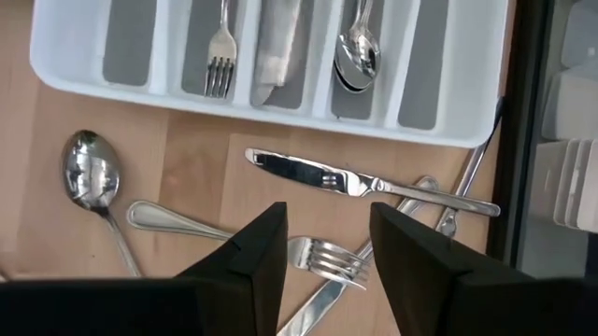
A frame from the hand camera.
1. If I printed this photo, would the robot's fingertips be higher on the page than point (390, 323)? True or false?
True.
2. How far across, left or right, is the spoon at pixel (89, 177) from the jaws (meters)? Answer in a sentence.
The TCP must translate sideways to align with the spoon at pixel (89, 177), by 0.165 m left.
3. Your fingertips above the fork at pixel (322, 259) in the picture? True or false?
True.
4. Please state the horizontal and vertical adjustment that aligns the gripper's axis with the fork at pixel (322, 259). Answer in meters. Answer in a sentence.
To line the gripper up with the fork at pixel (322, 259) in its own frame, it should move 0.012 m right and 0.108 m down.
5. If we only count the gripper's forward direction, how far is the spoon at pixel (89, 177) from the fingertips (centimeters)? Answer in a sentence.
The approach depth from the fingertips to the spoon at pixel (89, 177) is about 11.0 cm.
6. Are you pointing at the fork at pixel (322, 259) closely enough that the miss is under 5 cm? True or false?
False.
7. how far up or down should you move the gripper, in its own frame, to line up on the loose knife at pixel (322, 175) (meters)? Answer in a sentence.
The TCP, moving up or down in the tool frame to center on the loose knife at pixel (322, 175), needs to go 0.039 m down.
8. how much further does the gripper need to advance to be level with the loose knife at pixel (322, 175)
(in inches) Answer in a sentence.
The forward offset of the loose knife at pixel (322, 175) from the gripper's fingertips along the gripper's pointing direction is 5.5 in.
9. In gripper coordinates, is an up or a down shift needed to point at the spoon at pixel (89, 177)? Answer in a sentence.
In gripper coordinates, the vertical direction toward the spoon at pixel (89, 177) is down.
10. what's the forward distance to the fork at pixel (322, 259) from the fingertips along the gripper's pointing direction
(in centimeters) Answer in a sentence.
Along where the gripper points, the separation between its tips and the fork at pixel (322, 259) is 11.8 cm.
